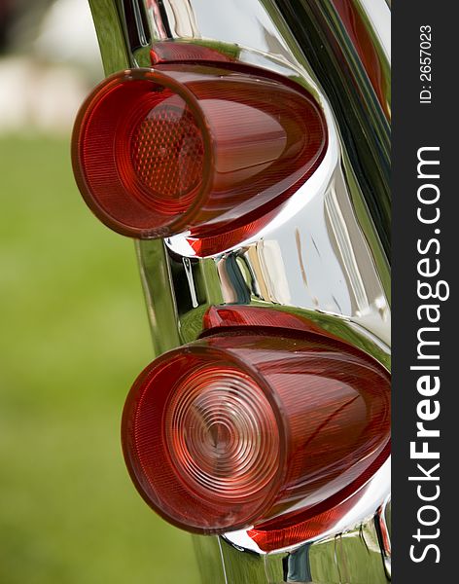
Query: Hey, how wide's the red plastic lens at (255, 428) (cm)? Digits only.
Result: 10.2
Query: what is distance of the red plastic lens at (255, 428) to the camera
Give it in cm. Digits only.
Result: 90.5
